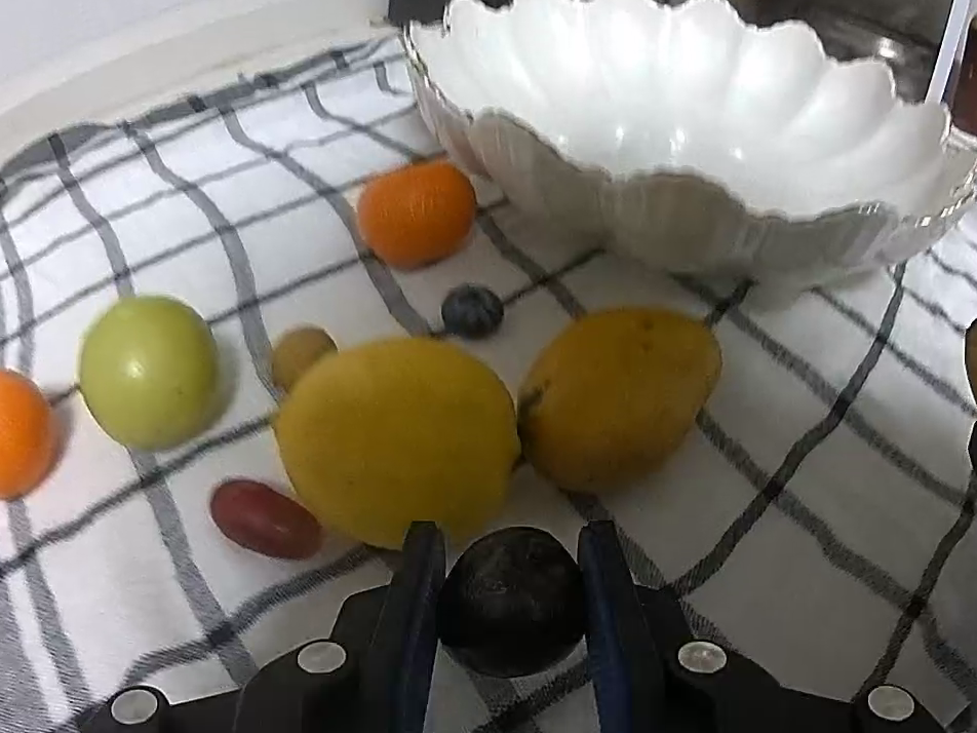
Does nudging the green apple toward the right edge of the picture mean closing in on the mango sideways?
yes
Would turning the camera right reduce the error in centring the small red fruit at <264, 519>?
no
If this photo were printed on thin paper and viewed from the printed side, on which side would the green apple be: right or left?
left
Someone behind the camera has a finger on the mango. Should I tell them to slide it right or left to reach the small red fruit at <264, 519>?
left
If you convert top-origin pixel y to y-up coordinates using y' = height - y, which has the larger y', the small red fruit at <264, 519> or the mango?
the mango
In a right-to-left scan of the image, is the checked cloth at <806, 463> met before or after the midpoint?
before
